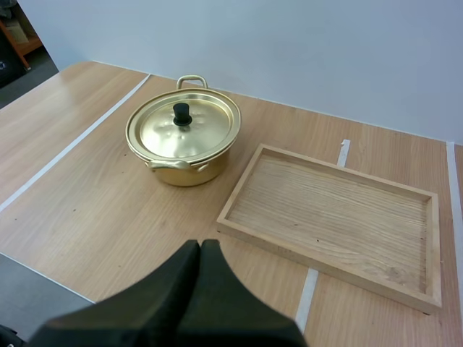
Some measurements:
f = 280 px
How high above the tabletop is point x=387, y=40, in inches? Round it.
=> 6 inches
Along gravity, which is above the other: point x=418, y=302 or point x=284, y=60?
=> Point x=284, y=60
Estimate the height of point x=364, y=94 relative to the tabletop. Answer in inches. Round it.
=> 2 inches
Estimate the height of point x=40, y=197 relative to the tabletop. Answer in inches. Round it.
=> 0 inches
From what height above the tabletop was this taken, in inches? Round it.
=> 13 inches
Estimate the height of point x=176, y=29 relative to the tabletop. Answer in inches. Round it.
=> 4 inches
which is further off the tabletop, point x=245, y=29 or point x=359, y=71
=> Point x=245, y=29
